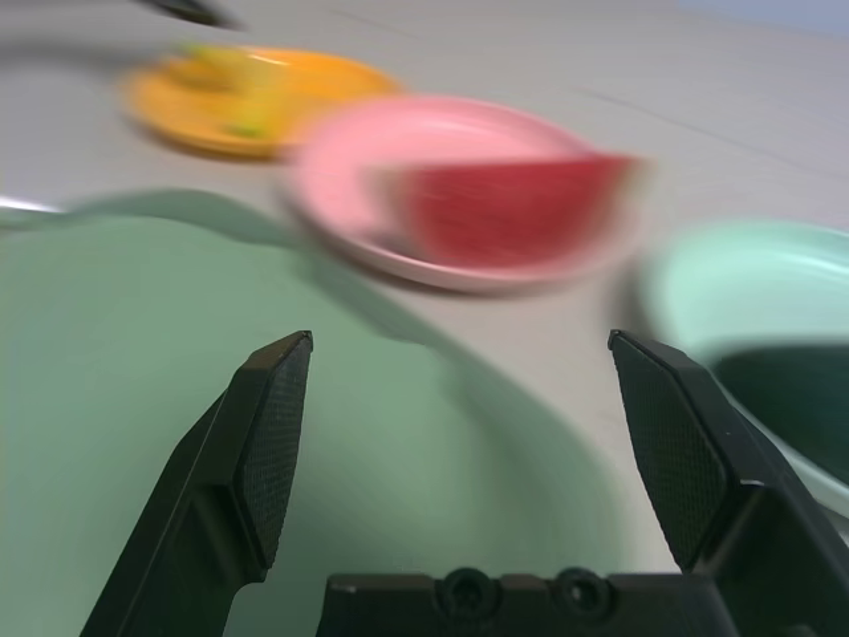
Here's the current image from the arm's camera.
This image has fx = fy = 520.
Before I do anything, I need to know how wide the red watermelon wedge is.
50 mm
The red watermelon wedge length?
107 mm
Give me the direct distance from the mint green plate at x=735, y=285 to the red watermelon wedge at x=470, y=215.
152 mm
